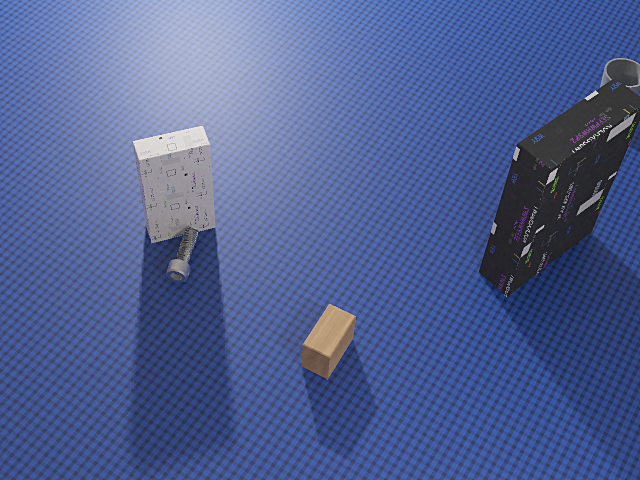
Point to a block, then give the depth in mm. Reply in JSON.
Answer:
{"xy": [328, 341], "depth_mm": 1270}

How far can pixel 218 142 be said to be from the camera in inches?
60.99

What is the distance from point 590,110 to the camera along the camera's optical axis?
1.240 m

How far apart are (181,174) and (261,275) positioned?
0.187 metres

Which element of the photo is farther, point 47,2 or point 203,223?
point 47,2

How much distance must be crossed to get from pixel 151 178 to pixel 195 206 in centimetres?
9.8

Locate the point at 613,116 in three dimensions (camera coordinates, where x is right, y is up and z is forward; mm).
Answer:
(368, 155, 1235)

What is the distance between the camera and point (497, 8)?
1775mm

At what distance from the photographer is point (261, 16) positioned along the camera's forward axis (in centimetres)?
173.4

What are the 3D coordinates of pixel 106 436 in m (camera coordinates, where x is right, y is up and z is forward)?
(-0.269, -0.248, 1.240)

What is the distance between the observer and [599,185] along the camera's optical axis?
1347mm

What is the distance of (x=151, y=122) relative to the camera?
1569 millimetres

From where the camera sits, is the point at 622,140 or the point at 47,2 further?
the point at 47,2

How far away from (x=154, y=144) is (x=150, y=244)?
184 millimetres

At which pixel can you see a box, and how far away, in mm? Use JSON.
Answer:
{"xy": [175, 182], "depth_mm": 1339}

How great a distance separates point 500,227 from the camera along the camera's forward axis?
4.328 feet

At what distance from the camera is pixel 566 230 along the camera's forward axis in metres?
1.380

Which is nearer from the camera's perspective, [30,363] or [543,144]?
[543,144]

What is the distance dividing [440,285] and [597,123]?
32.5 cm
